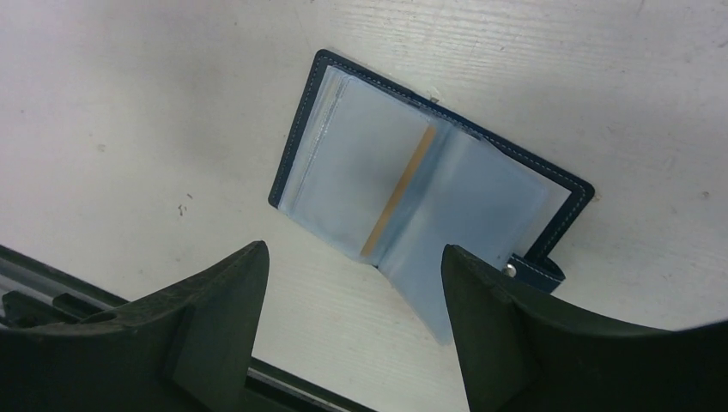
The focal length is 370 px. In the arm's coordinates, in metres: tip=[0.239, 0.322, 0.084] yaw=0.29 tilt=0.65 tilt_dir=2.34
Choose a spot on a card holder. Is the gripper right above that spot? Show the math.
Card holder: at (400, 182)
Where the gripper would land: (394, 205)
Error right in the image: about 0.003 m
Error up in the image: about 0.014 m
Image right, in the arm's axes = (cos(yaw), sin(yaw)) = (cos(0.29), sin(0.29)) = (0.958, 0.286)
Image up, in the arm's axes = (-sin(yaw), cos(yaw)) = (-0.286, 0.958)
Move = error right * image right + error up * image up = 0.003 * (0.958, 0.286) + 0.014 * (-0.286, 0.958) = (-0.001, 0.014) m
Target = tip + move = (0.239, 0.322) + (-0.001, 0.014) = (0.238, 0.336) m
Length of the move = sqrt((-0.001)^2 + 0.014^2) = 0.014 m
Lined up (within 0.02 m)? 0.014 < 0.02, so yes
